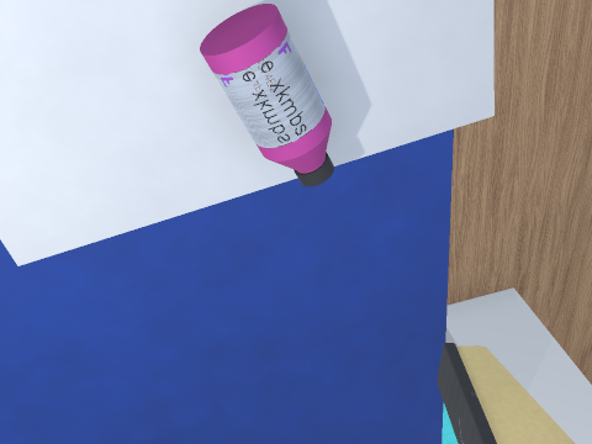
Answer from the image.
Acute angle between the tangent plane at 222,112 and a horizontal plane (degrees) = 0
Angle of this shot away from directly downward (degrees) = 38
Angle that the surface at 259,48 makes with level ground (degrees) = 12
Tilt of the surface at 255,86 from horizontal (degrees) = 15
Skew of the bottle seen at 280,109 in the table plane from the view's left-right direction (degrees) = 65
